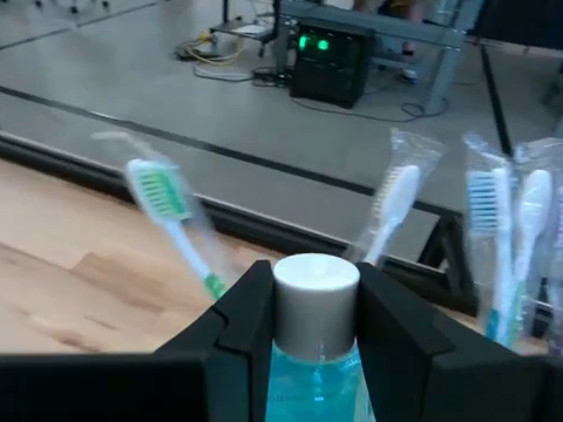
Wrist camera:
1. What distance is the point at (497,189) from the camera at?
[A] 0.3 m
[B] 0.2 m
[B]
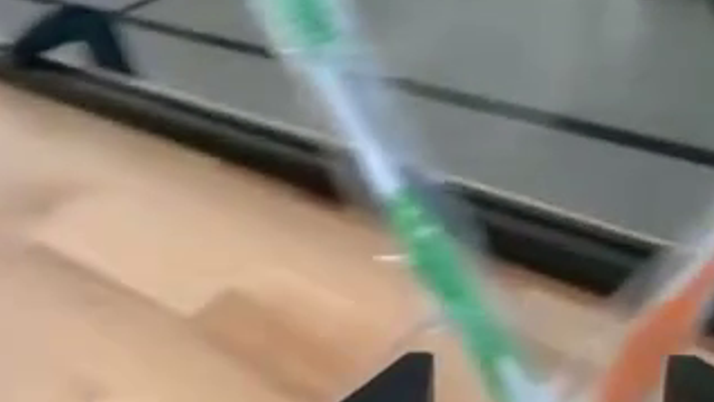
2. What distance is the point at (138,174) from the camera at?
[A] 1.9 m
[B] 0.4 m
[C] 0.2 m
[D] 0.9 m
[B]
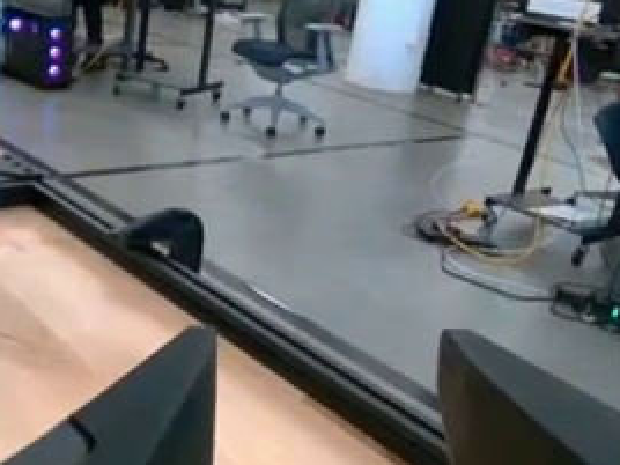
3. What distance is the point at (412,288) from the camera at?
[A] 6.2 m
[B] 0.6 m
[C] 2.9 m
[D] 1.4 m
[C]
